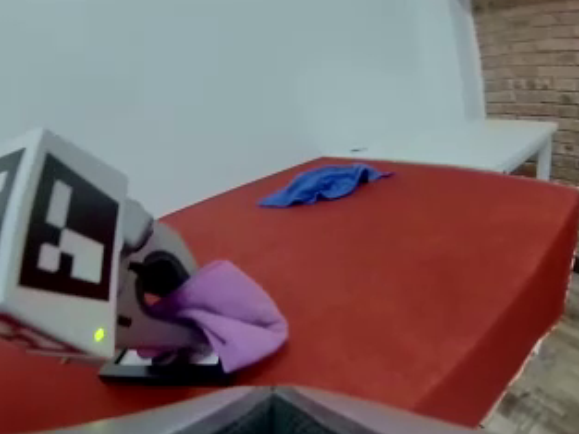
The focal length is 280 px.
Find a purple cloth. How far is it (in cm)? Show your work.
Location: (245, 327)
Edges: (186, 284), (271, 352)
Apparent size = sqrt((271 - 186)^2 + (352 - 284)^2) = 109 px
Real size: about 8.9 cm
Distance from the camera = focal length * real size / apparent size = 280 * 8.9 / 109 = 22.9 cm
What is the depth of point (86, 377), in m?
0.269
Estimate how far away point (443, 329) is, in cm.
22.4
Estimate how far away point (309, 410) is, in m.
0.085
